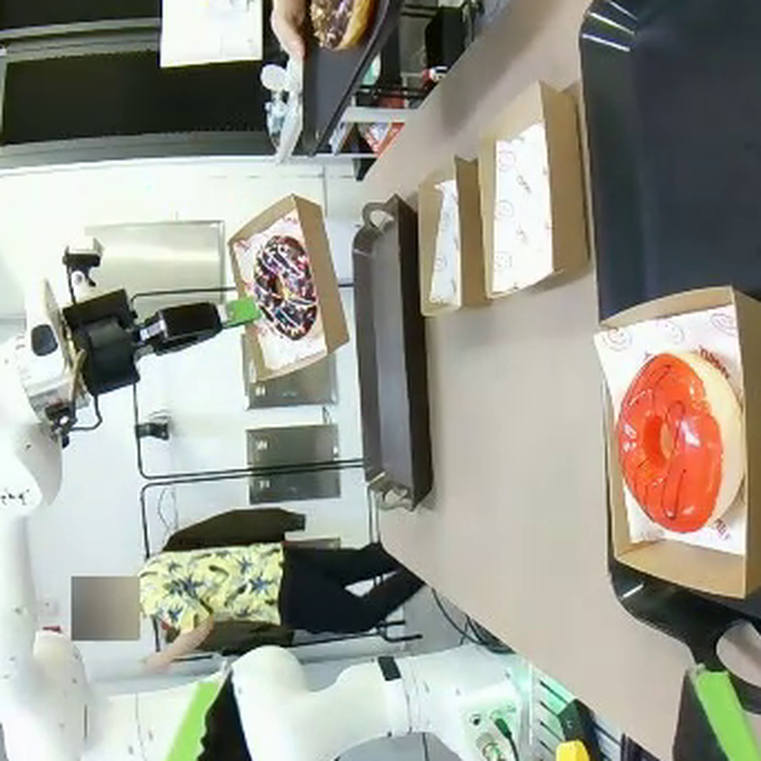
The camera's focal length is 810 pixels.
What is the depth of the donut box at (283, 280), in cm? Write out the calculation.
Actual size ≈ 14.4 cm
Edges: (267, 208), (304, 366)
Apparent size = √((304 − 267)² + (366 − 208)²) = 162 px
Distance from the camera = focal length × actual size ÷ apparent size = 810 × 14.4 ÷ 162 = 72.0 cm
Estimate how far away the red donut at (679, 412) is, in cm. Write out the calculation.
Actual size ≈ 9.0 cm
Edges: (672, 355), (689, 530)
Apparent size = √((689 − 672)² + (530 − 355)²) = 176 px
Distance from the camera = focal length × actual size ÷ apparent size = 810 × 9.0 ÷ 176 = 41.4 cm
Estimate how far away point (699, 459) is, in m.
0.384
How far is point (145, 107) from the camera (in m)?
4.052
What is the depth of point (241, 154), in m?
4.231
